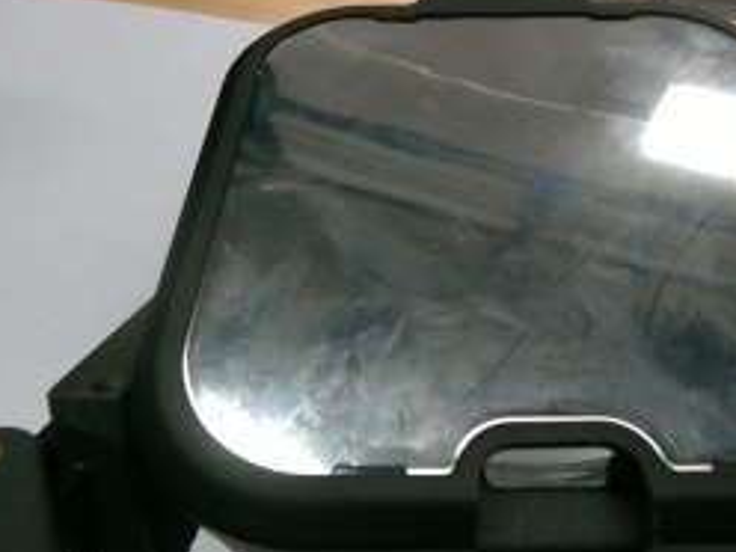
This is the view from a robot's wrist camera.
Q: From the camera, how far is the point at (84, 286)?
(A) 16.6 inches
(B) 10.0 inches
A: (B)
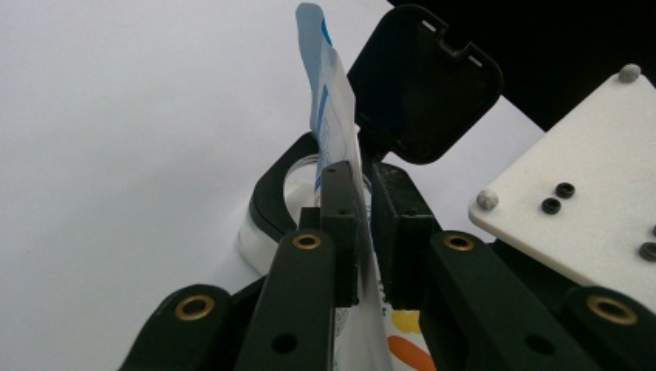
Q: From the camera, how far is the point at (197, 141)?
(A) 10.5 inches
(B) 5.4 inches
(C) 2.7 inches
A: (A)
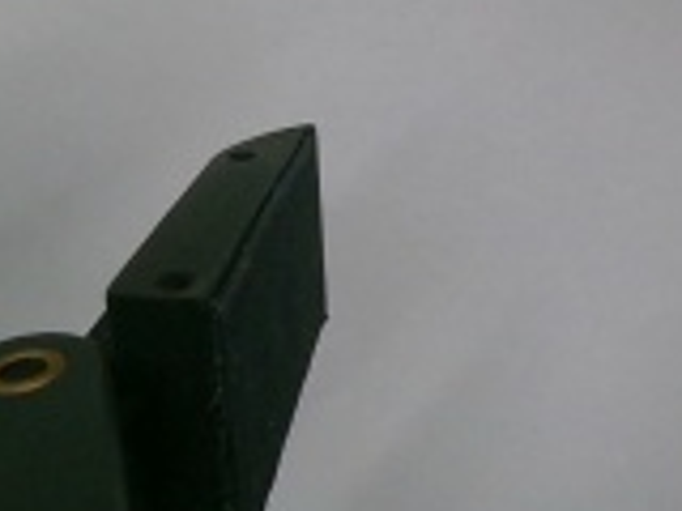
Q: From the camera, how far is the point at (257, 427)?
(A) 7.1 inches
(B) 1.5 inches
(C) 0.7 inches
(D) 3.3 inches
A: (D)
